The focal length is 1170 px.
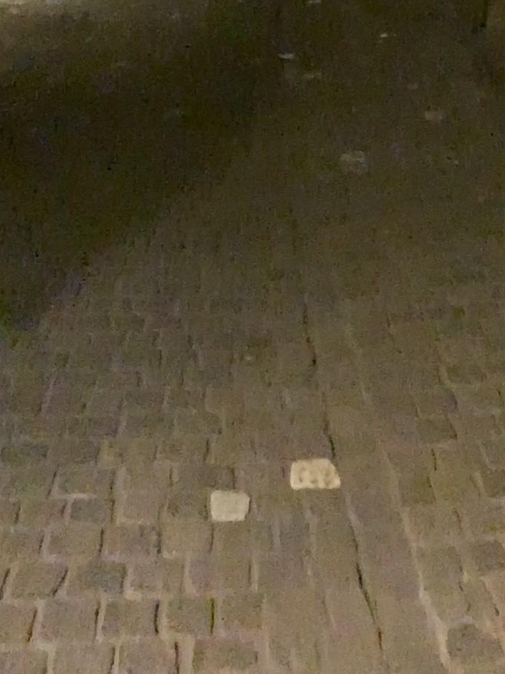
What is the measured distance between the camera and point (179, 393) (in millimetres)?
2802

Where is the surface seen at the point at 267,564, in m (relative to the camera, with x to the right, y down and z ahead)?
(0.03, 0.42, 2.23)

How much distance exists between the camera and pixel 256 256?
3548 mm

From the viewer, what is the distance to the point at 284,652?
201 cm

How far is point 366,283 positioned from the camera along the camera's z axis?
3.35 metres

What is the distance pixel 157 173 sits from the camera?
4238 millimetres

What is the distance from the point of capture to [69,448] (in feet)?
8.46

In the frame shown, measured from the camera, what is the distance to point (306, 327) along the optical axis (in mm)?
3113

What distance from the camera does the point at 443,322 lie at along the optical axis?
310 cm

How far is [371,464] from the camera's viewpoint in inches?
99.2
